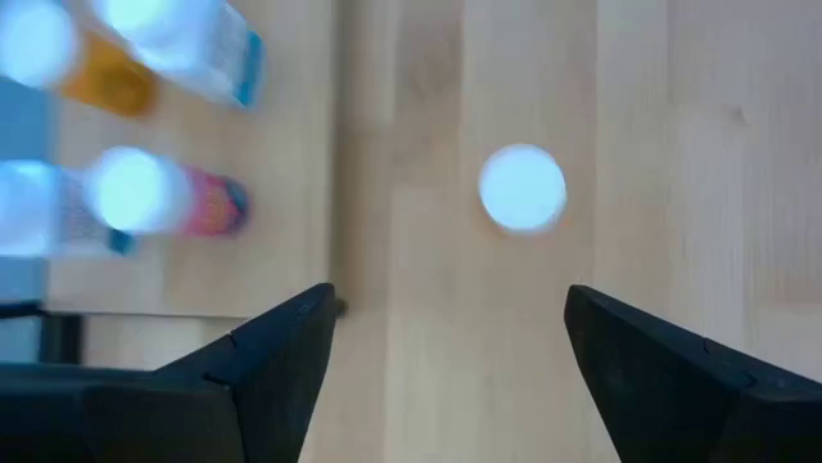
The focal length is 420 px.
> Is the white cap at (520, 178)'s pixel column index in the image lower than the white bottle at (49, 226)'s?
no
> After a quarter turn counterclockwise, is the white bottle at (49, 226) below or above the white cap at (520, 178)?
below
